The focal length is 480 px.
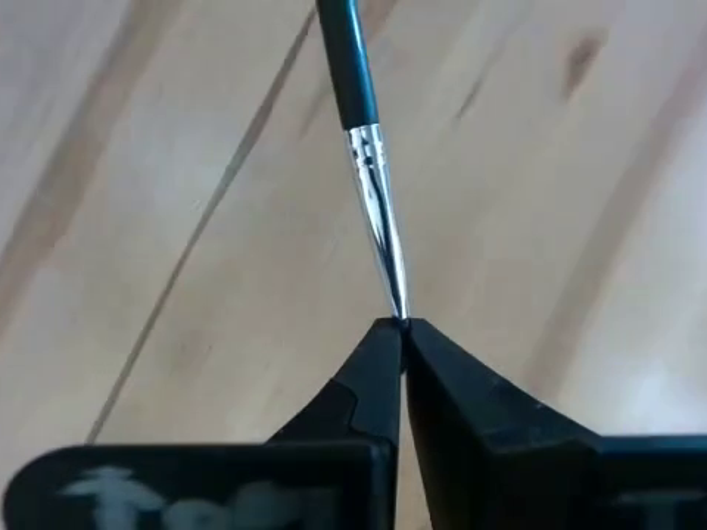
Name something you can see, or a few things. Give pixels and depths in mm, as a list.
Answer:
- silver ferrule (370, 162): 103 mm

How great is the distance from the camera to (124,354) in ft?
0.475

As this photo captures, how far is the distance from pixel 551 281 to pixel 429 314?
4.4 centimetres

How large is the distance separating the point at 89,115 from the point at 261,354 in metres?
0.085

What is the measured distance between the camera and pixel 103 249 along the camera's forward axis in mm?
140

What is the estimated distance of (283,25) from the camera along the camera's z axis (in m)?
0.139

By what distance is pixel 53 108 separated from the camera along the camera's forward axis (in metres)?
0.134

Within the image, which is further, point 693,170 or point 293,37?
point 693,170

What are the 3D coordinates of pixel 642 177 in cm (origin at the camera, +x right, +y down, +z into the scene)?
(9.9, -3.0, 16.0)

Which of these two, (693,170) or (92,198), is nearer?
(92,198)

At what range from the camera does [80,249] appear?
13.9cm

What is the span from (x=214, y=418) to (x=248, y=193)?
71mm

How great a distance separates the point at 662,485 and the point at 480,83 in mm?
137

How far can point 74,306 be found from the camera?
0.141 meters

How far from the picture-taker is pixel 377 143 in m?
0.103

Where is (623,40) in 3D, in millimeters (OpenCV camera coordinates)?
(88, -74, 153)

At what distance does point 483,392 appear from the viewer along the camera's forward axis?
7.1 centimetres
